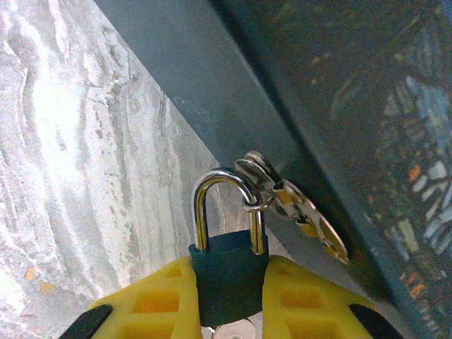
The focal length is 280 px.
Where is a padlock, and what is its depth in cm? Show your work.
Pixel: (229, 261)
Endpoints: (190, 252), (267, 239)
Apparent size = √((267 - 190)² + (252 - 239)²) = 78 px
Real size ≈ 2.4 cm
Distance from the camera = focal length · real size / apparent size = 280 · 2.4 / 78 = 8.6 cm
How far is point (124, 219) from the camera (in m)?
0.103
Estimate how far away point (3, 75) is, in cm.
8.3
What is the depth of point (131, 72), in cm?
9.6
